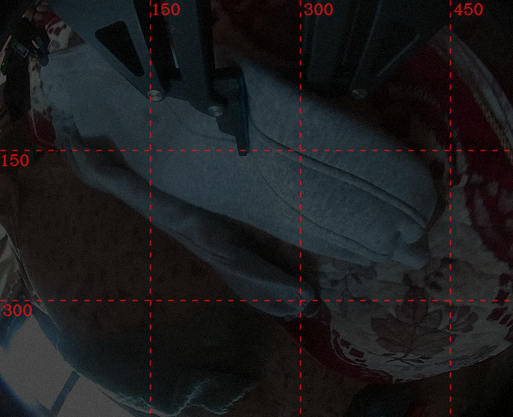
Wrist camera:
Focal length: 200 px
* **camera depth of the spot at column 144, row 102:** 16.7cm
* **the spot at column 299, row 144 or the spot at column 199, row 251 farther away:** The spot at column 199, row 251
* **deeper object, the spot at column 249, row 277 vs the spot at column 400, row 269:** The spot at column 249, row 277
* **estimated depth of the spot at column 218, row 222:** 29.3cm
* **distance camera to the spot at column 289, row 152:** 8.7cm
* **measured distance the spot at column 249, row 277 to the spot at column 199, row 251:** 8.8cm
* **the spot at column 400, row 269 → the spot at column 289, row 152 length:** 23.0cm
